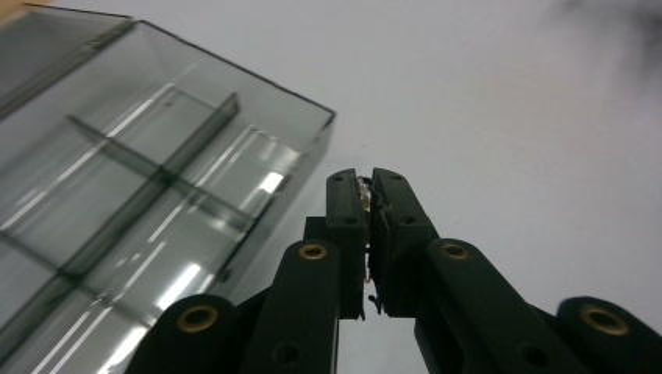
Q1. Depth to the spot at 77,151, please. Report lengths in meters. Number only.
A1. 0.189

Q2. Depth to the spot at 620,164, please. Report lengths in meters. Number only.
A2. 0.235

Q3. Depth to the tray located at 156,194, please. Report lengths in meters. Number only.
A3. 0.174

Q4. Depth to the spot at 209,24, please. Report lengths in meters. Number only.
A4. 0.254

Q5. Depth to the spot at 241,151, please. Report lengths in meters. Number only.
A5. 0.202

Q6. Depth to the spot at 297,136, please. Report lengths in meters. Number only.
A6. 0.208

